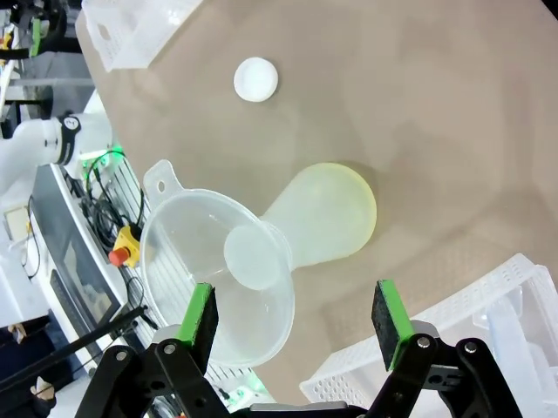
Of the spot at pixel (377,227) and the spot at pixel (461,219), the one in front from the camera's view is the spot at pixel (461,219).
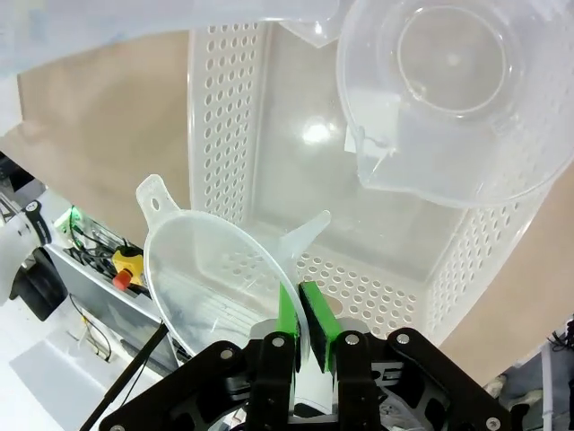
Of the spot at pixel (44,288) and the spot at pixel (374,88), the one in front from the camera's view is the spot at pixel (374,88).
